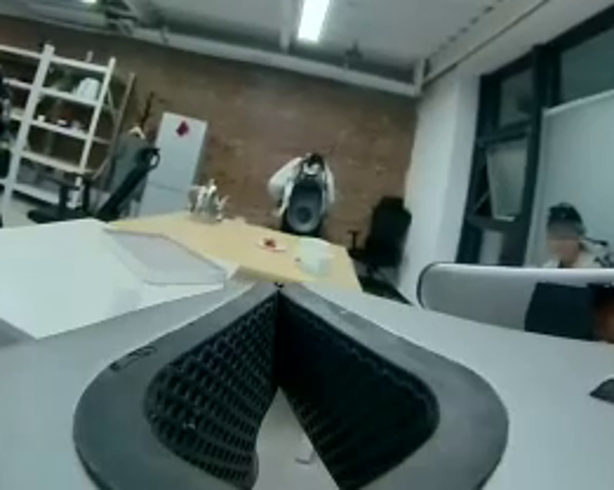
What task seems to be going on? No clear task is visible; the gripper is just held over a desk in an office.
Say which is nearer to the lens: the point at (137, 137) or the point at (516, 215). the point at (516, 215)
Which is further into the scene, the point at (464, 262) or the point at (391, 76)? the point at (391, 76)
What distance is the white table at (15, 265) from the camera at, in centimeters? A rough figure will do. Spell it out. sixty-five centimetres
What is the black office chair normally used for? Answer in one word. Sitting
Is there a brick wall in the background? Yes, there is.
